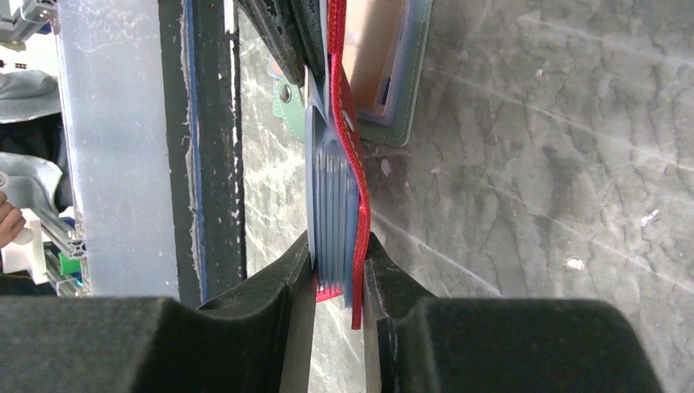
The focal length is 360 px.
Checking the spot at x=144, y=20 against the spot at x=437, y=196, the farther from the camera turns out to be the spot at x=144, y=20.
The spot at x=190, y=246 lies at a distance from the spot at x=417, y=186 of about twenty-six centimetres.
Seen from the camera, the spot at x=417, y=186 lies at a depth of eighteen centimetres.
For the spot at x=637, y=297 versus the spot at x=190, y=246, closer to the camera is the spot at x=637, y=297.
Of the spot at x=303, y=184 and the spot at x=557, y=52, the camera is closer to the spot at x=557, y=52.
